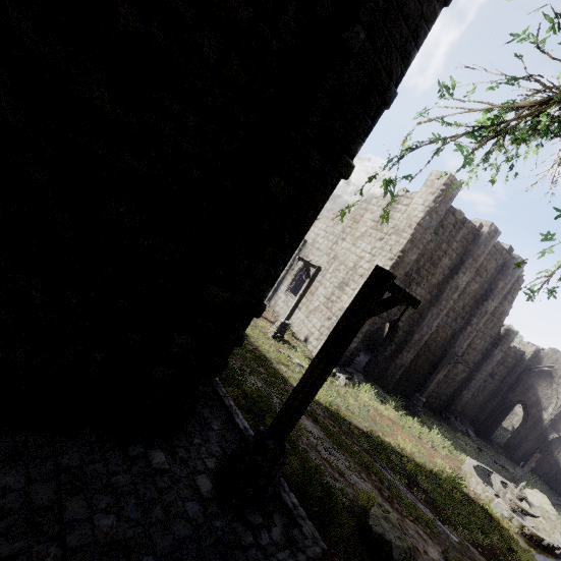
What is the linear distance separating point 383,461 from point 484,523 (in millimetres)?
4258

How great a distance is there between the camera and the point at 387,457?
12.0 metres

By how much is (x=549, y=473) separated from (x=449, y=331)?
17213 mm

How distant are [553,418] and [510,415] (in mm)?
23855

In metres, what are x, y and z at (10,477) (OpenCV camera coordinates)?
(-3.45, 2.53, 4.25)

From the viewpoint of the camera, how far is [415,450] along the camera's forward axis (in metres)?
13.5

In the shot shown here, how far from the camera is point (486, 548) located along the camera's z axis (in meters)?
9.76

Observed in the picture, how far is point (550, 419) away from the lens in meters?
26.0

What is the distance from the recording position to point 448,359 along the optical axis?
19.4m

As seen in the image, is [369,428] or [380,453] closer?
[380,453]

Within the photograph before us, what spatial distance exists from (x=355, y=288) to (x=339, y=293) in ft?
4.32

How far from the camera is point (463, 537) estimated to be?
9614mm

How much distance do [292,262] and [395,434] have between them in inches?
588

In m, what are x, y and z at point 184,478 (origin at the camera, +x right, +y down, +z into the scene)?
(-1.64, 3.42, 5.59)

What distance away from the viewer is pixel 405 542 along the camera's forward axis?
7693mm

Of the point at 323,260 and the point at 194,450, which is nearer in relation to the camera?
the point at 194,450

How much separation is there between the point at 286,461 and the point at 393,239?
13402mm

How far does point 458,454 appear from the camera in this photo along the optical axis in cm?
1726

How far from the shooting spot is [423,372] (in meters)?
22.5

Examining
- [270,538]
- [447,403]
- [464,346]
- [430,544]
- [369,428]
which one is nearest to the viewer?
[270,538]

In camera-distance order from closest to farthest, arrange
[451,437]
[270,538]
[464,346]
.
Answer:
1. [270,538]
2. [451,437]
3. [464,346]

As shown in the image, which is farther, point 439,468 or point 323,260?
point 323,260

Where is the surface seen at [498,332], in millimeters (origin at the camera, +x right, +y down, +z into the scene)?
(16911, 4027, 24338)
